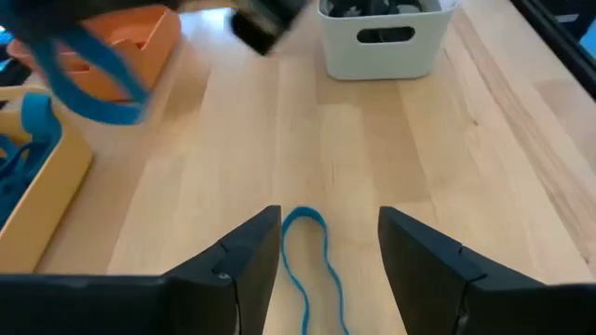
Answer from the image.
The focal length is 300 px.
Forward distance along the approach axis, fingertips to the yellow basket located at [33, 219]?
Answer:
About 0.127m.
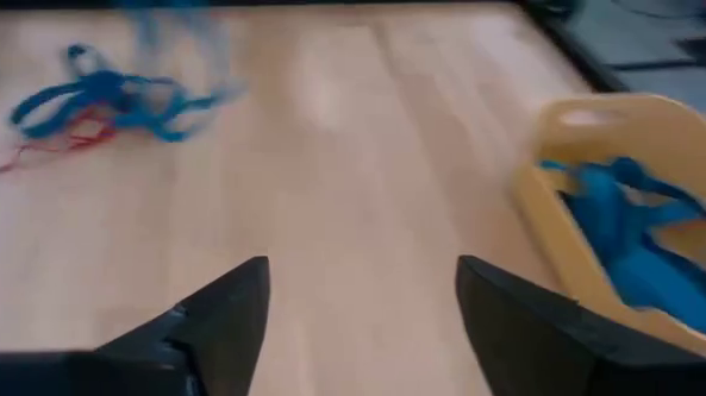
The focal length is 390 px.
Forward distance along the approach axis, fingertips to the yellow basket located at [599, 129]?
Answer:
About 0.247m.
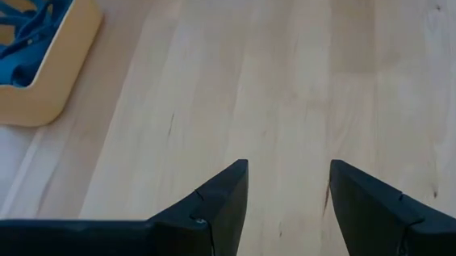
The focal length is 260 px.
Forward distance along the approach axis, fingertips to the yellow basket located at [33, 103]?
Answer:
About 0.160m.
